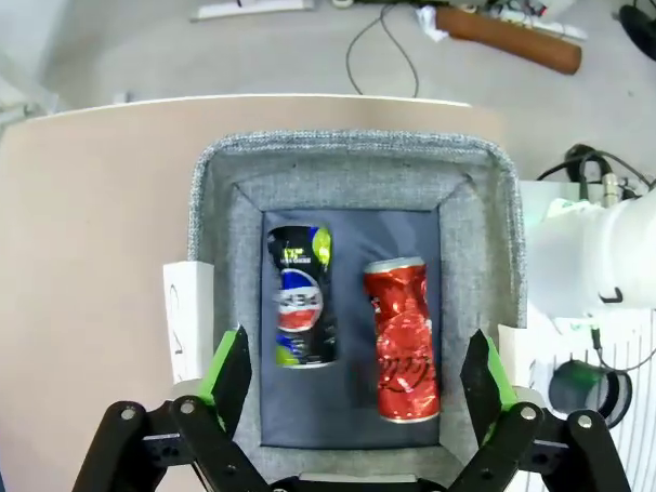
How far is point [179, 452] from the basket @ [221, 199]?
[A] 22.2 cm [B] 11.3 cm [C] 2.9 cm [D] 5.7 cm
[A]
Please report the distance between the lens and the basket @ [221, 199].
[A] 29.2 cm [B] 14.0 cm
[A]
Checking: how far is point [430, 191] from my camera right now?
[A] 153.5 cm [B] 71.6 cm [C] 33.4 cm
[C]
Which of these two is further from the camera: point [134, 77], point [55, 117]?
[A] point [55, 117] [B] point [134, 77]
[B]
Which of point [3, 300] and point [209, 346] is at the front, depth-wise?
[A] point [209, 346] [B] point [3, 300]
[A]
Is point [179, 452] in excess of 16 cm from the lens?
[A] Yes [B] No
[B]
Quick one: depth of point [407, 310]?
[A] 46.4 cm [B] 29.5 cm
[B]
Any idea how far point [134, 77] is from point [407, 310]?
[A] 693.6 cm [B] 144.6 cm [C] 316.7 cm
[B]
